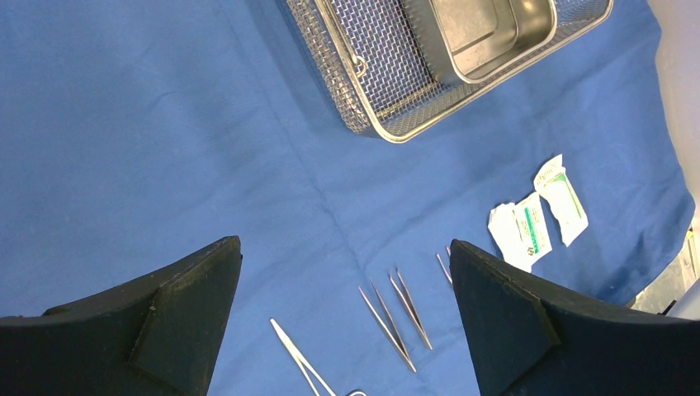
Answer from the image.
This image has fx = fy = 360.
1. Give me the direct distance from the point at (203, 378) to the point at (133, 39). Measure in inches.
10.5 in.
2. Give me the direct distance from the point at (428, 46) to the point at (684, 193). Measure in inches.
23.0 in.
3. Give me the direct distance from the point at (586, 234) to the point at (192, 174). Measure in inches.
21.6 in.
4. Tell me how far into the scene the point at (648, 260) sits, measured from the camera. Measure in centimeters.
57.8 cm.
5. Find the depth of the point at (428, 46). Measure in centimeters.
37.8 cm.
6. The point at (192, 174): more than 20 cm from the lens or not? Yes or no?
Yes.
